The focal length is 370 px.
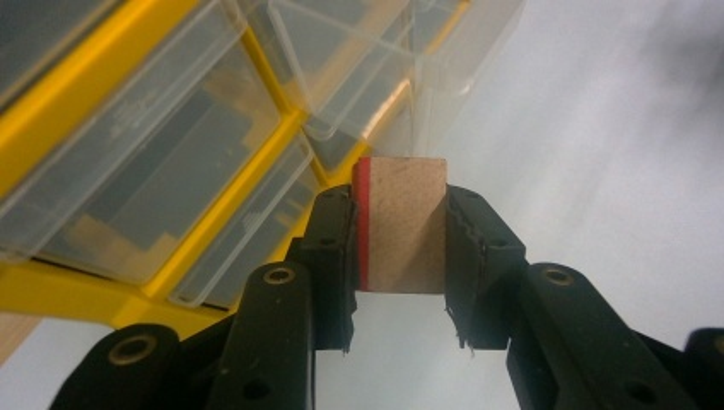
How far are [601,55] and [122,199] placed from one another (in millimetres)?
390

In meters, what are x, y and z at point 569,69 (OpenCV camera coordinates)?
(0.190, -0.123, 0.333)

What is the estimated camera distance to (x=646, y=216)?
0.899 feet

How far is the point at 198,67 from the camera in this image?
139 millimetres

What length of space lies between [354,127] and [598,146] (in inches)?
9.09

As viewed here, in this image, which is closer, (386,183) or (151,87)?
(386,183)

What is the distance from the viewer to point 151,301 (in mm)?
175

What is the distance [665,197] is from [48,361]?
500 millimetres

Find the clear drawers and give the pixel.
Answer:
[171, 161]

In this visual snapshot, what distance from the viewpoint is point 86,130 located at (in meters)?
0.12

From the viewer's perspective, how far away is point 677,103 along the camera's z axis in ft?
1.00

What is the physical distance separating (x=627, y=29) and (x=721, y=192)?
169 mm

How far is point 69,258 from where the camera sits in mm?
140

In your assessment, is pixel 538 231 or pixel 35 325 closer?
pixel 538 231

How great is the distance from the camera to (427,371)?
0.26m

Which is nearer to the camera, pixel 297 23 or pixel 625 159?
pixel 297 23

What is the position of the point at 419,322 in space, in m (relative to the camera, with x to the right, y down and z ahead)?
(0.043, 0.086, 0.269)

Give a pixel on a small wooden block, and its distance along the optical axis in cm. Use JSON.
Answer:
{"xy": [408, 224], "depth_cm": 8.9}

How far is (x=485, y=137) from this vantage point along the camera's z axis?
0.32m
